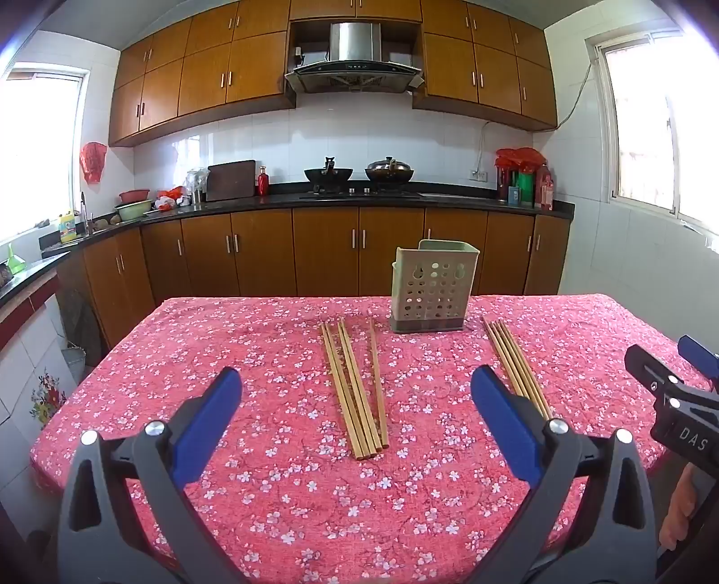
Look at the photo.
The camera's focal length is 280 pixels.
What distance separates the spot at pixel column 337, row 311 from the camera in feet? Answer in JSON. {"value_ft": 1.7}
Give the depth of the spot at pixel column 329, row 190 relative to the camera. (Unit: feet) Answer in JSON. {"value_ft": 5.7}
How far back from the lens is the spot at pixel column 356, row 523 in feet? Answer in JSON. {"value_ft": 0.6}
Estimate the distance that separates the spot at pixel column 461, row 125 and the spot at pixel column 140, row 161. (Unit: feet) Answer in JSON. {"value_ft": 9.6}
I'm trying to figure out if the spot at pixel column 421, row 62 or the spot at pixel column 140, row 161 is closer to the camera. Which? Answer in JSON. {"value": "spot at pixel column 421, row 62"}
Judging from the image, how far is the spot at pixel column 337, row 311 from the spot at pixel column 329, row 190 in feet? Answer in JSON. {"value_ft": 4.6}
Between the spot at pixel column 421, row 62 and the spot at pixel column 325, row 183, what's the distance in feet? Answer in JSON. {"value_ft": 3.7}
